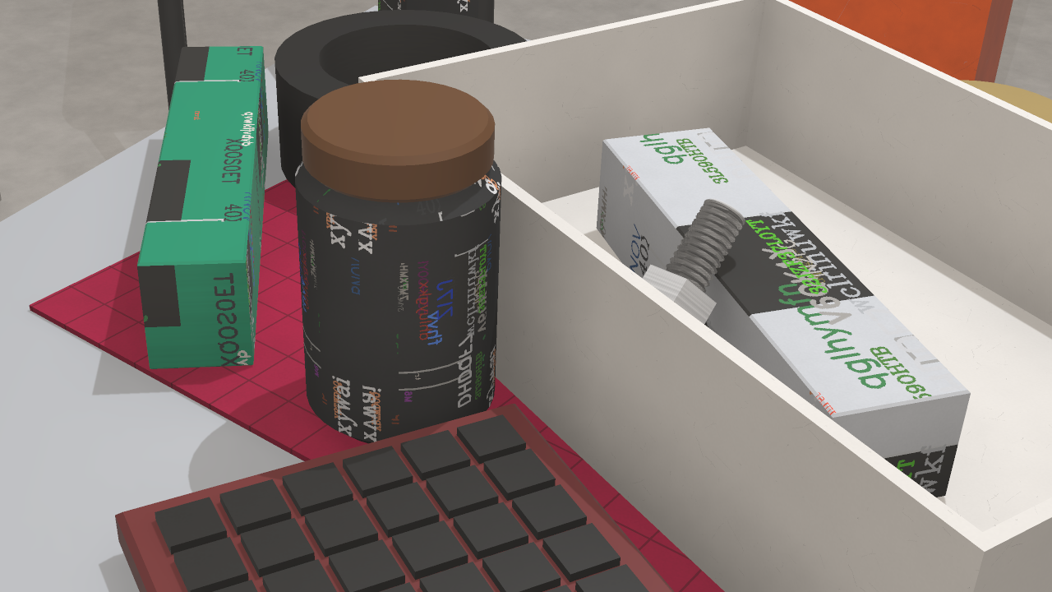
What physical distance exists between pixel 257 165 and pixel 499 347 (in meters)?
0.139

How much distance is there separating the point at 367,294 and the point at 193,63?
0.763 ft

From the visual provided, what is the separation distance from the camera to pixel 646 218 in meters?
0.532

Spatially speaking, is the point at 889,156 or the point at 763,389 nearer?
the point at 763,389

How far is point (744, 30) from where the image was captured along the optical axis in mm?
624

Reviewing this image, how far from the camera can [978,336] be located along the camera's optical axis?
52.9 cm

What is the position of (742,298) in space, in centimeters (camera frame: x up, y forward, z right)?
(-0.1, 46.8, 7.1)

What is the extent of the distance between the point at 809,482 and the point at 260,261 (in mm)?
268

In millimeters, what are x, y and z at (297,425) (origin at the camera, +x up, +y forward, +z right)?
(-43, 473, -75)

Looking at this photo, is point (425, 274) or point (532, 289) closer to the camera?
point (425, 274)

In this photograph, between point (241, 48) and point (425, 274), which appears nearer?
point (425, 274)

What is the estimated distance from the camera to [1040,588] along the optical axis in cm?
34.7

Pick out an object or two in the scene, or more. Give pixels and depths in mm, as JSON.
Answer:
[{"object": "box", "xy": [786, 299], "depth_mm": 468}, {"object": "jar", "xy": [398, 256], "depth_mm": 421}]

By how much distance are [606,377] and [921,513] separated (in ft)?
0.413

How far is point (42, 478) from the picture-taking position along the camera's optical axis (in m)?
0.449

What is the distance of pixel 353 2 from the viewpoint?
272.7cm

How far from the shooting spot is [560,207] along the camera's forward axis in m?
0.602

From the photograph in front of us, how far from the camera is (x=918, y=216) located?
580mm
